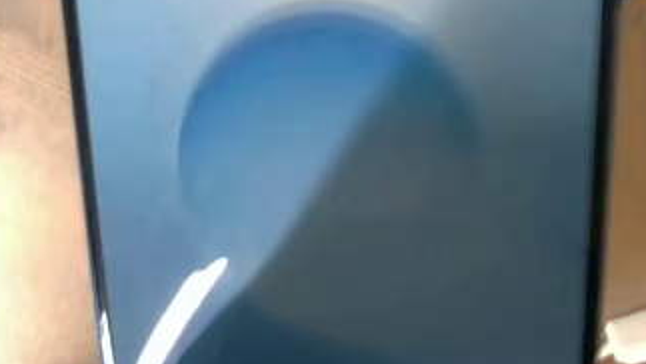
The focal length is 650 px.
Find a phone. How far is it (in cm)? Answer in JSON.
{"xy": [339, 13], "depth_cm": 6.4}
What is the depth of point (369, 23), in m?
0.064
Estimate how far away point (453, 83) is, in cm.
6.6
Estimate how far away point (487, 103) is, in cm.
6.7
